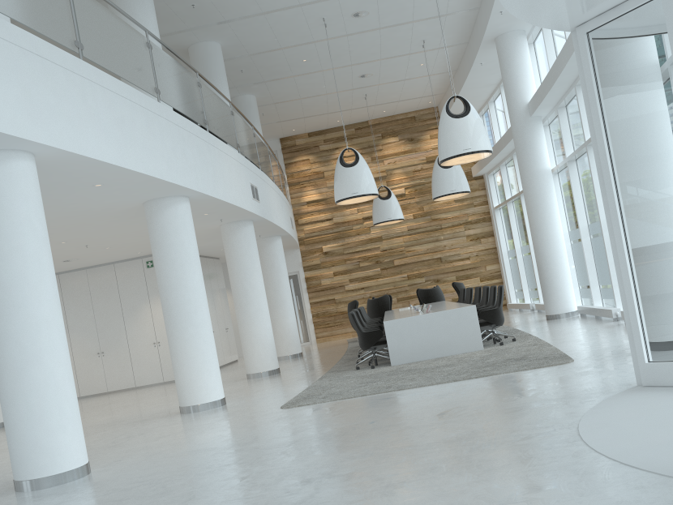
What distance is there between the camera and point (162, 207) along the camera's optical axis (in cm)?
1036

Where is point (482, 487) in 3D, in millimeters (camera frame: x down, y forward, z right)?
(1327, 3978, 822)

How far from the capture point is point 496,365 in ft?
30.0

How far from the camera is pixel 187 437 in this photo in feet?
26.0

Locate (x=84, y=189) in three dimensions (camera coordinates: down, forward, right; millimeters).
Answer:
(-770, 8960, -3088)

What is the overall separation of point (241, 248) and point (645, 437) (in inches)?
416

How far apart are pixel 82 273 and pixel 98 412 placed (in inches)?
217

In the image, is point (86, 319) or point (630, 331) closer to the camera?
point (630, 331)

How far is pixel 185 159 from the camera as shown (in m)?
10.2

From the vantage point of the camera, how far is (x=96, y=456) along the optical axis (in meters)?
7.74

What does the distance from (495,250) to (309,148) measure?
676 cm

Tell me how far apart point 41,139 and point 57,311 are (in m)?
1.60

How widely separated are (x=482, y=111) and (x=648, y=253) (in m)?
16.7

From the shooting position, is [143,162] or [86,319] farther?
[86,319]

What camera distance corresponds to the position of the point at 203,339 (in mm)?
10330

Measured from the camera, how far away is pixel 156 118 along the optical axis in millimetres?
9423

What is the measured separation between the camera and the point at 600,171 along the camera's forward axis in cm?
620

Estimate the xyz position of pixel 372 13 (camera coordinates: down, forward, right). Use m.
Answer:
(-4.74, 14.54, 0.72)

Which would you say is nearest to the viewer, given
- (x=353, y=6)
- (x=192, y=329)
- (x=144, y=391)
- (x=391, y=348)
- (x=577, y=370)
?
(x=577, y=370)

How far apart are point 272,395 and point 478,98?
12908mm

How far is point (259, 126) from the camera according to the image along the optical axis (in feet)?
60.3

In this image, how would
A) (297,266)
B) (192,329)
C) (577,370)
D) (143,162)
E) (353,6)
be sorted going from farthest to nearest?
(297,266) → (353,6) → (192,329) → (143,162) → (577,370)

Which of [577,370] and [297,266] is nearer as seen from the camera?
[577,370]
